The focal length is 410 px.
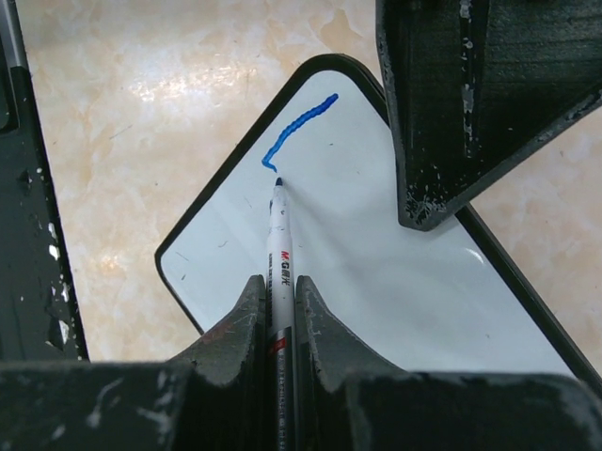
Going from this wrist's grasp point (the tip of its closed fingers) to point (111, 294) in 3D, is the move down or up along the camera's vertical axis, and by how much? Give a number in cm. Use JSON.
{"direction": "down", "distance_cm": 3.1}

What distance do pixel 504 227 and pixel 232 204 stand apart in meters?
0.226

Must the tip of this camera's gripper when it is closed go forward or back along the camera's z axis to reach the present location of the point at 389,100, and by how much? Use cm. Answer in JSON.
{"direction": "back", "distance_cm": 2.5}

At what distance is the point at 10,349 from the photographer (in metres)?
0.301

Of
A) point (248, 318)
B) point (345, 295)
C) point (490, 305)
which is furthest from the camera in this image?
point (345, 295)

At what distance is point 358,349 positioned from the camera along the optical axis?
81mm

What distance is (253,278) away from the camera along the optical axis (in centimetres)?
13.2

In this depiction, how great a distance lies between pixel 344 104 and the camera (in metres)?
0.153

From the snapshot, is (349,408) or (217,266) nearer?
(349,408)

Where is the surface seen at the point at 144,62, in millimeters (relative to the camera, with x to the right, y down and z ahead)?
(-122, -127, 315)

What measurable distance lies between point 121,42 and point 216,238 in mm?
195

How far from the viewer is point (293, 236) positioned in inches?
7.64

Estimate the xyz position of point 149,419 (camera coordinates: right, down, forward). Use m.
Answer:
(-0.012, 0.015, 0.031)

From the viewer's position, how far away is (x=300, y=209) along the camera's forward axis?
0.608ft

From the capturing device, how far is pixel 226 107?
31.6 centimetres

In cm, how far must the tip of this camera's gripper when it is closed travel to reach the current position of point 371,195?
4.9

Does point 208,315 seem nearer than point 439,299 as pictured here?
No

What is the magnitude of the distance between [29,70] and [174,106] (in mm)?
117

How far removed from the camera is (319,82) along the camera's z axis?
0.156 metres

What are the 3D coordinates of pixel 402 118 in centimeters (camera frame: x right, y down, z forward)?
(3.2, -3.4, 12.9)

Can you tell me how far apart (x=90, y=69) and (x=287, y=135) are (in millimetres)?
226

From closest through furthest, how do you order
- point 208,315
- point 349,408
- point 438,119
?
point 349,408 → point 438,119 → point 208,315

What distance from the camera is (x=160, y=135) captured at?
314 mm

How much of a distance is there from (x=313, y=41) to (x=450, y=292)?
0.240m

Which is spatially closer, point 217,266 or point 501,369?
point 501,369

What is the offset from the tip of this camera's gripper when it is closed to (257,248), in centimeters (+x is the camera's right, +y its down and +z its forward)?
(-1.7, -0.9, 6.6)

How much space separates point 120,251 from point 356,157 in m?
0.225
